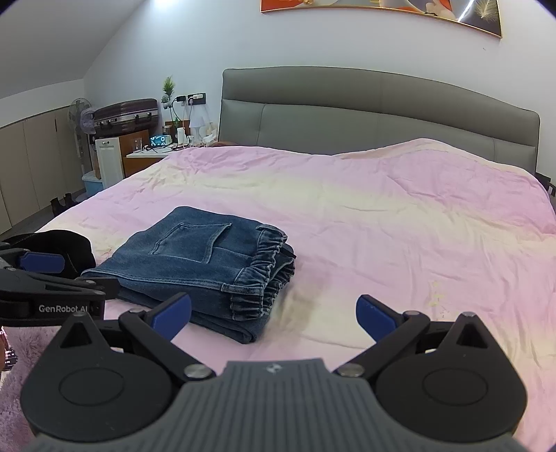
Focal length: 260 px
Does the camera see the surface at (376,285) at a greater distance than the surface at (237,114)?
No.
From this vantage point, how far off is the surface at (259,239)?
Around 448 millimetres.
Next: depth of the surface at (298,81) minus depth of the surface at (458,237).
Around 734 millimetres.
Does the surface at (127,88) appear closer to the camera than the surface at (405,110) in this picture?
No.
